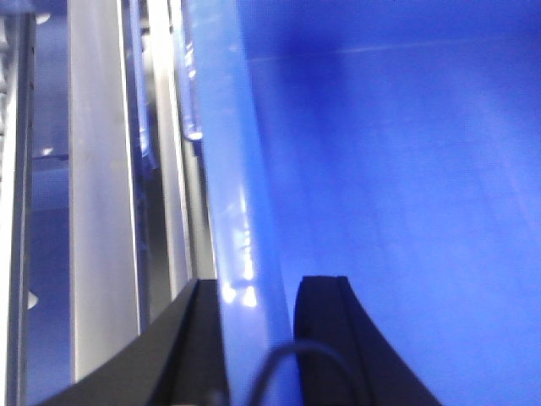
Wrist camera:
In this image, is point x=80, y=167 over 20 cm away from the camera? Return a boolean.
true
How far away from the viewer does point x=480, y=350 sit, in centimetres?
26
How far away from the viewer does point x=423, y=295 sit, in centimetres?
27
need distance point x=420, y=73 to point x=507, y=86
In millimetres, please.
74
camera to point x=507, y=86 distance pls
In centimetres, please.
33
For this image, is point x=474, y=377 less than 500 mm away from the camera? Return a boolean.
true
